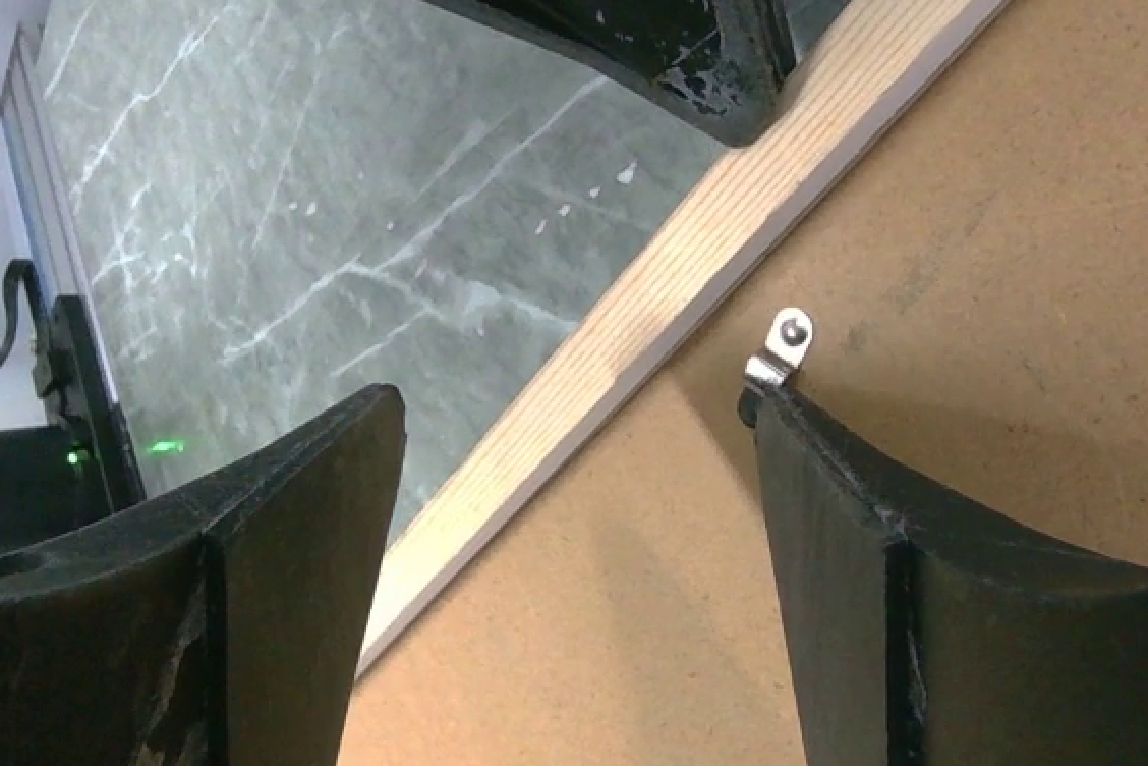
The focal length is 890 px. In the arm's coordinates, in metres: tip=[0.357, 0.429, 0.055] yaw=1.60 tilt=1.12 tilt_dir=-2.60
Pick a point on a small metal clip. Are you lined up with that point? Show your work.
Small metal clip: at (774, 361)
Going straight down, the gripper lands at: (689, 396)
Gap right in the picture ≈ 0.020 m
Gap up in the picture ≈ 0.007 m
Picture right, in the arm's axes = (cos(yaw), sin(yaw)) = (cos(1.60), sin(1.60)) = (-0.029, 1.000)
Picture up, in the arm's axes = (-sin(yaw), cos(yaw)) = (-1.000, -0.029)
Move = gap right × picture right + gap up × picture up = 0.020 × (-0.029, 1.000) + 0.007 × (-1.000, -0.029) = (-0.008, 0.020) m
Goal = tip + move = (0.357, 0.429) + (-0.008, 0.020) = (0.349, 0.449) m
Length of the move = √((-0.008)² + 0.020²) = 0.022 m
Lined up (within 0.02 m)? 0.022 ≥ 0.02, so no
